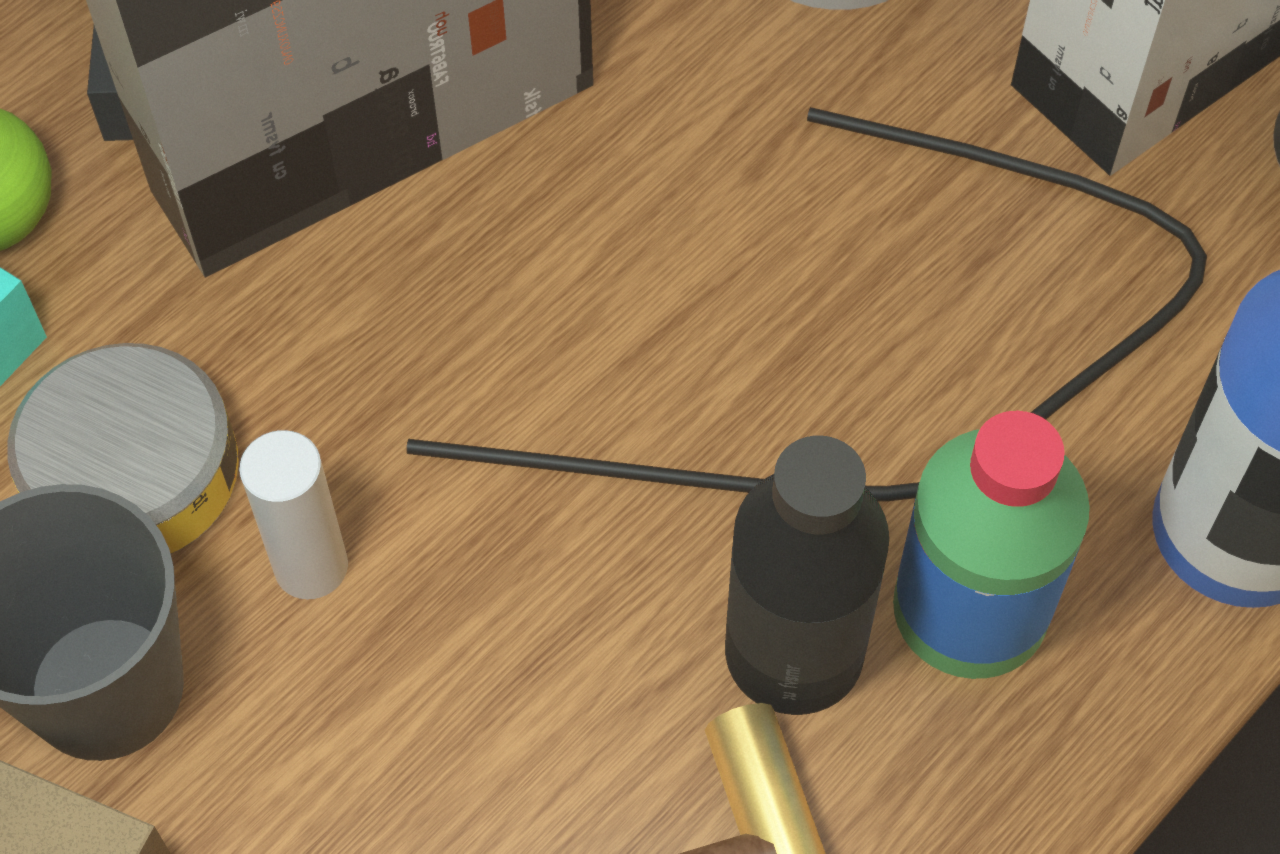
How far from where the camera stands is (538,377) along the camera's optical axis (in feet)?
2.976

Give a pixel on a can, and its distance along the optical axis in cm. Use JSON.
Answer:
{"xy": [130, 435], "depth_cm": 85.5}

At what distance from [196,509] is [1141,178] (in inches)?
16.66

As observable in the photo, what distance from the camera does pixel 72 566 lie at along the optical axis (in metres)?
0.820

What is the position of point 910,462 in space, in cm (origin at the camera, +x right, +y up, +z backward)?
(10.8, -1.4, -88.8)

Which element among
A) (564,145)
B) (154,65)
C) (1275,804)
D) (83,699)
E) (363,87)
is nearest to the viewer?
(83,699)

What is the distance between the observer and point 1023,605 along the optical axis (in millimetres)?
786

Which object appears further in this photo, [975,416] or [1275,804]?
[1275,804]

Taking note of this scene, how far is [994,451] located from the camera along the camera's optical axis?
2.444 ft

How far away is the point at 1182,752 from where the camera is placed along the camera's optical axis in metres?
0.828

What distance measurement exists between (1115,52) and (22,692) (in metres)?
0.497

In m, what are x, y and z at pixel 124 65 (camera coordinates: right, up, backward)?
(-0.194, 0.136, -0.835)

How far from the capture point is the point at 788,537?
735 mm

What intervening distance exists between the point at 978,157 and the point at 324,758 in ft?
1.241

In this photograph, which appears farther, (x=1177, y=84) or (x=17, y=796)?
(x=1177, y=84)

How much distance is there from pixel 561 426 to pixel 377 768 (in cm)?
16.0

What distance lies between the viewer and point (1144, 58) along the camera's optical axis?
34.84 inches

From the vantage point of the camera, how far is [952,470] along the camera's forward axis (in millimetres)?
769
